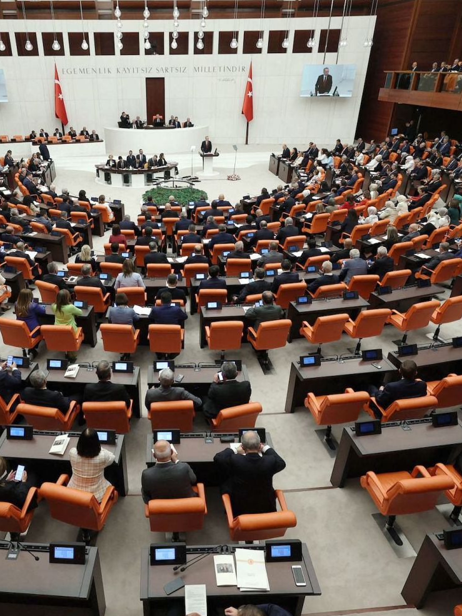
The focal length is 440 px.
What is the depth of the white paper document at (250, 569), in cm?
312.3
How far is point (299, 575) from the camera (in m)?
3.082
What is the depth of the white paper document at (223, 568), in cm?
312.5
